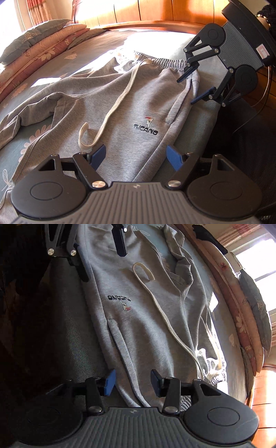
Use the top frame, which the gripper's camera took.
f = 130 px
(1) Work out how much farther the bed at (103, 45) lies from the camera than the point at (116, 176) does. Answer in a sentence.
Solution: With the point at (116, 176) set to zero depth, the bed at (103, 45) sits at 47.6cm.
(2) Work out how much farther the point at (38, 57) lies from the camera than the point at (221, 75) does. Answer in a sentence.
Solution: With the point at (221, 75) set to zero depth, the point at (38, 57) sits at 39.0cm.
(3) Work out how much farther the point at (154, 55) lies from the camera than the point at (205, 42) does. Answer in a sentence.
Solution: With the point at (205, 42) set to zero depth, the point at (154, 55) sits at 26.9cm.
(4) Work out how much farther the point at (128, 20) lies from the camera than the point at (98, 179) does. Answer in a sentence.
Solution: With the point at (98, 179) set to zero depth, the point at (128, 20) sits at 74.5cm.
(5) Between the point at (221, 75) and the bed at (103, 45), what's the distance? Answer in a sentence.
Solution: Measured point to point, the point at (221, 75) and the bed at (103, 45) are 63.4cm apart.
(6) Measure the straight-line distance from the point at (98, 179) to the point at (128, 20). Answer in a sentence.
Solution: A straight line from the point at (98, 179) to the point at (128, 20) would be 108.9cm long.
